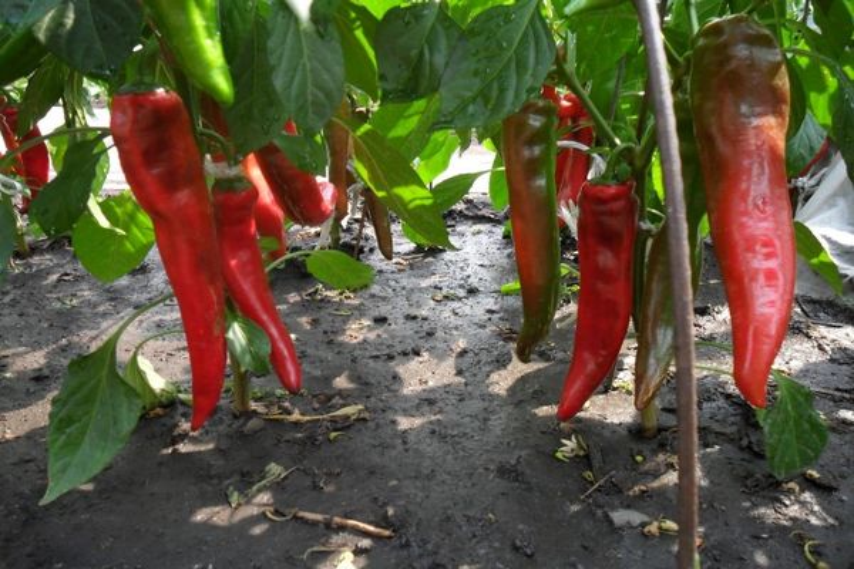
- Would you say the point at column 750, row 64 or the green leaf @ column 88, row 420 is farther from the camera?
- the green leaf @ column 88, row 420
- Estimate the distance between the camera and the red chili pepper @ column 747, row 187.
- 52.9 cm
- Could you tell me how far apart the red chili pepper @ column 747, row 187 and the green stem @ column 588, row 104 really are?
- 12.8 cm
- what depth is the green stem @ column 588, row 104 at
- 63.2 cm
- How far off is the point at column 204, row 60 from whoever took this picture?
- 49.5 cm
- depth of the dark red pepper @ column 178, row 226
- 58.5 cm
